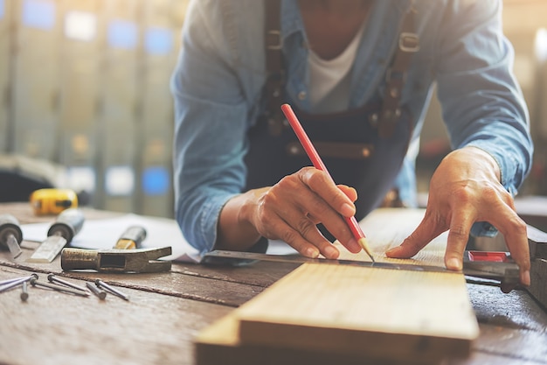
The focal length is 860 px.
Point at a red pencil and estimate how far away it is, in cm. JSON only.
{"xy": [321, 167], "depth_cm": 83.3}
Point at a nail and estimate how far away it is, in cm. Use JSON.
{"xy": [58, 288], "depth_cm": 76.5}
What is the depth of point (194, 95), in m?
1.04
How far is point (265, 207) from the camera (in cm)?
85.3
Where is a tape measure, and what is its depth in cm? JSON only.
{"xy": [52, 200], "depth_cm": 133.1}
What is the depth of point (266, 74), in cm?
107.0
